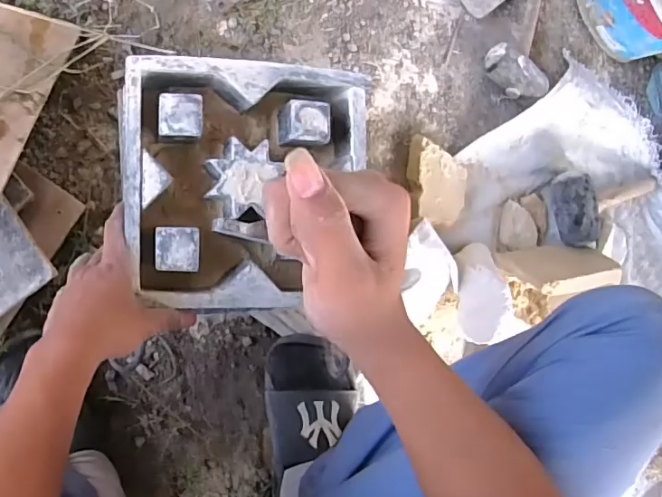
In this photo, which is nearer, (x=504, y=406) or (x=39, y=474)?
(x=39, y=474)

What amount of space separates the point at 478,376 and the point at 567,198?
1.372ft

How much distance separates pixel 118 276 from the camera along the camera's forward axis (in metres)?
0.434

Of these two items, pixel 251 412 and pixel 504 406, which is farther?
pixel 251 412

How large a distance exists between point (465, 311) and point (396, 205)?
1.488 feet

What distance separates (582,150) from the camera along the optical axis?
82.6 centimetres

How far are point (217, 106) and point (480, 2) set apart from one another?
44.9 centimetres

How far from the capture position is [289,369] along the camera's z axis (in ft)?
2.066

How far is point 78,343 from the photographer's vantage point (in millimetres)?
360

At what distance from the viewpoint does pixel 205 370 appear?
0.630 m

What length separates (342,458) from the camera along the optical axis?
55.7cm

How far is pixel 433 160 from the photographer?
0.691 meters

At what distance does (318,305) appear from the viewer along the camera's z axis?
275mm

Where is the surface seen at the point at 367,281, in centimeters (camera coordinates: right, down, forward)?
(1.8, 1.5, 26.7)

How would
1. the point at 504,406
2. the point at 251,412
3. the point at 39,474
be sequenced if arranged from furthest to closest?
the point at 251,412, the point at 504,406, the point at 39,474

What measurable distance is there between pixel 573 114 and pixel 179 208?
621mm

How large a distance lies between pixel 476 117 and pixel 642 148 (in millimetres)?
365

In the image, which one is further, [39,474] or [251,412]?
[251,412]

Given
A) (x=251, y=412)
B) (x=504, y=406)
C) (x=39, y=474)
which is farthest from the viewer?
(x=251, y=412)

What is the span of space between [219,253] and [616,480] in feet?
1.386

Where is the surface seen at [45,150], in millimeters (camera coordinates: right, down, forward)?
(-303, -116, 547)

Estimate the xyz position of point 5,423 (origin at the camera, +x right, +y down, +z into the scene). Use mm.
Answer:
(-200, 108, 291)

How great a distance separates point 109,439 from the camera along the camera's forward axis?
580 millimetres
